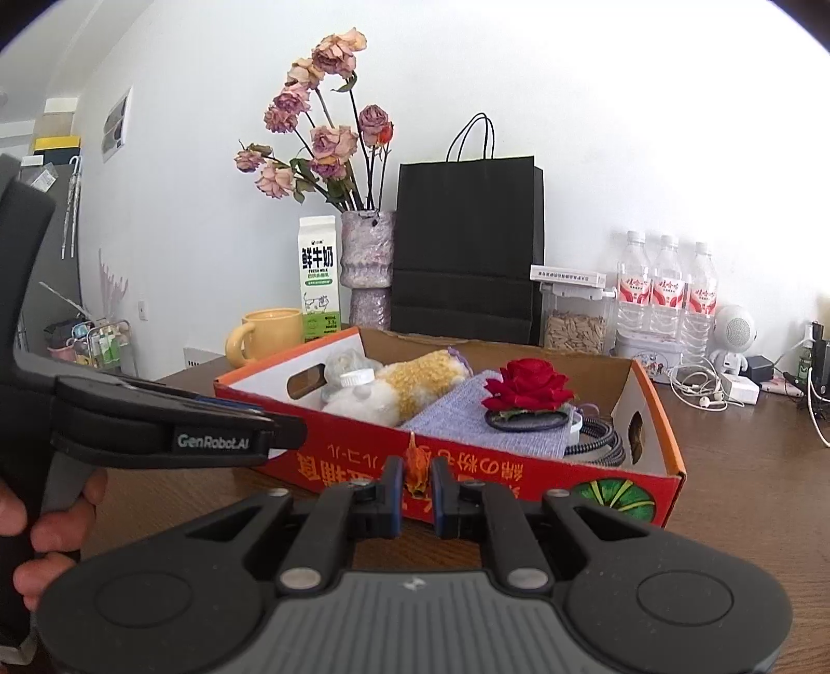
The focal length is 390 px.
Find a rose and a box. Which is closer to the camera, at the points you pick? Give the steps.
Rose: at (531, 384), depth ≈ 24.0 cm
Box: at (318, 235), depth ≈ 66.4 cm
Comparison: 24.0 < 66.4
Closer: rose
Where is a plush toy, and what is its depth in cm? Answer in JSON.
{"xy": [402, 389], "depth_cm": 32.9}
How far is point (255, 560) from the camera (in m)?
0.062
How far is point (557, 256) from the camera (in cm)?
63.7
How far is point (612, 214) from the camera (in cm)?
56.8
